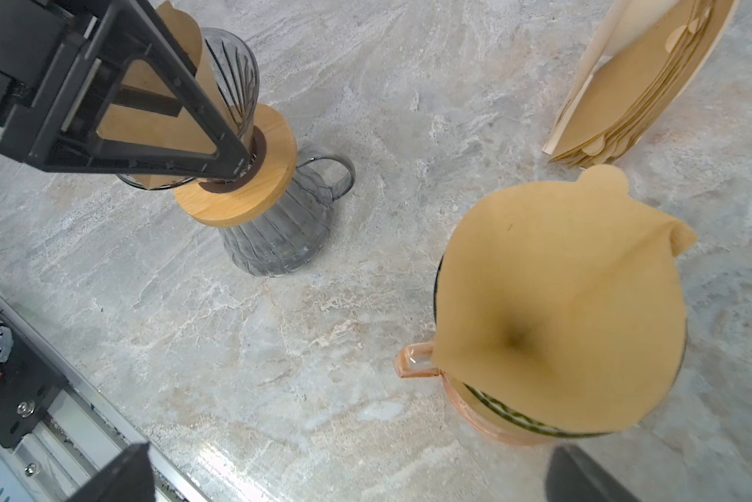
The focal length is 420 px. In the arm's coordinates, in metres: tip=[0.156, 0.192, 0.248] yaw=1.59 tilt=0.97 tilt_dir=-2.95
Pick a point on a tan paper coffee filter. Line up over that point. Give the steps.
Tan paper coffee filter: pixel (560, 333)
Going straight down, the gripper lands at: (430, 461)
Error right in the picture: about 0.077 m
Error up in the picture: about 0.052 m
Picture right, in the arm's axes = (cos(yaw), sin(yaw)) = (cos(1.59), sin(1.59)) = (-0.019, 1.000)
Picture up, in the arm's axes = (-sin(yaw), cos(yaw)) = (-1.000, -0.019)
Move = error right * picture right + error up * picture up = 0.077 * (-0.019, 1.000) + 0.052 * (-1.000, -0.019) = (-0.053, 0.076) m
Goal = tip + move = (0.156, 0.192) + (-0.053, 0.076) = (0.103, 0.268) m
Distance to move = sqrt((-0.053)^2 + 0.076^2) = 0.093 m
Lined up before the move (within 0.02 m)? 0.093 >= 0.02, so no
